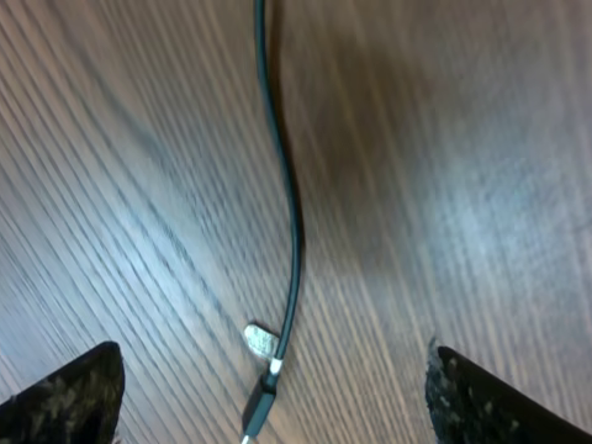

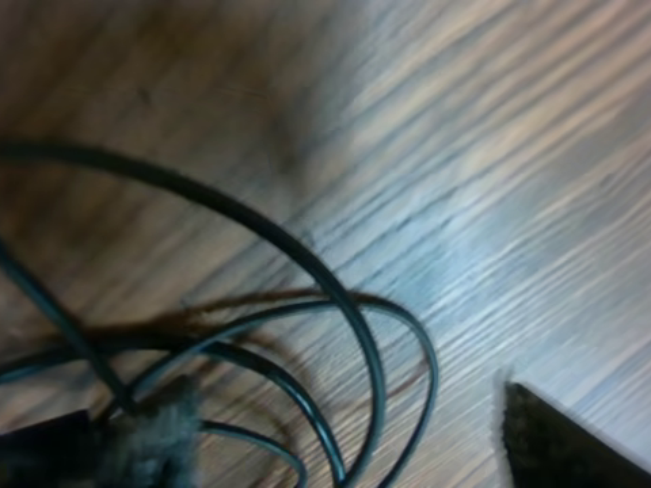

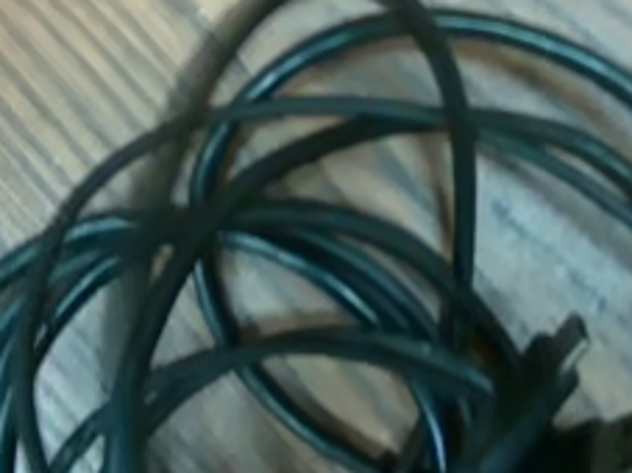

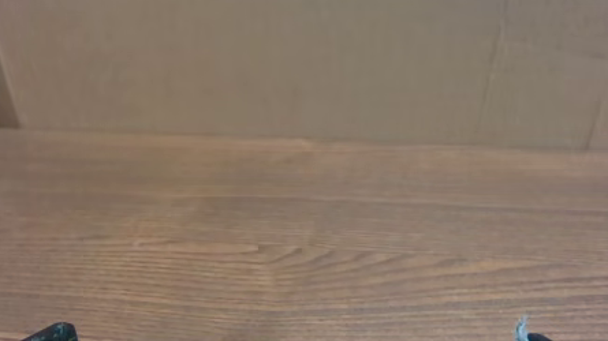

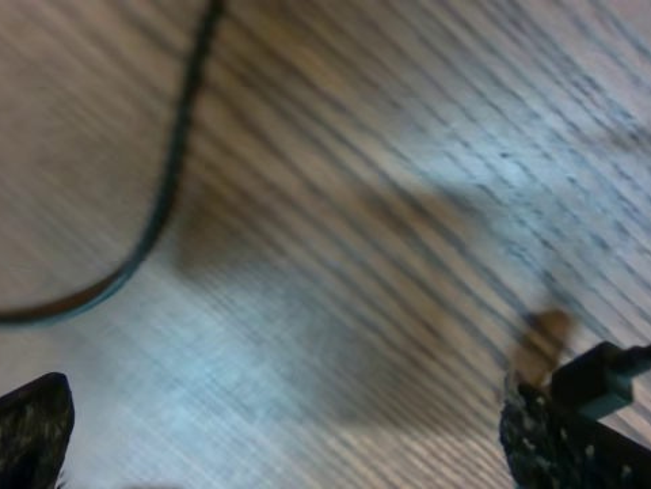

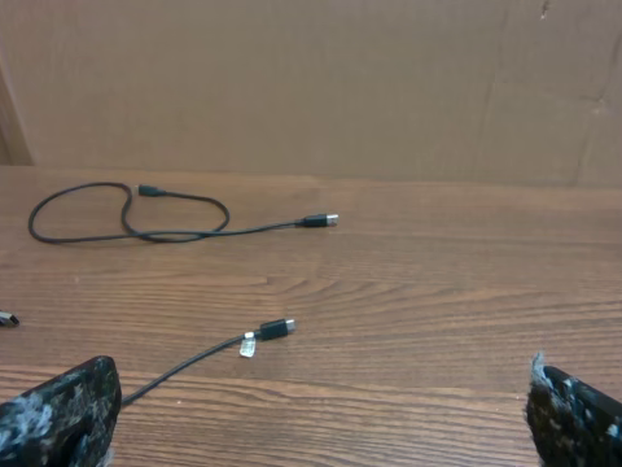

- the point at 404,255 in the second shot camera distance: 132 mm
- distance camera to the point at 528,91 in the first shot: 125 mm
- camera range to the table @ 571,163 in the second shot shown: 127 mm
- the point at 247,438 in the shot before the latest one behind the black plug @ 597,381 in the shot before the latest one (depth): 29 mm
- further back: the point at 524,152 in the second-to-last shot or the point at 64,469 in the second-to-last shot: the point at 64,469 in the second-to-last shot
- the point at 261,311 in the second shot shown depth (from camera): 131 mm
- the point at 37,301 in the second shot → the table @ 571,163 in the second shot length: 152 mm
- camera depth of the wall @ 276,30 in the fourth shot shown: 577 mm
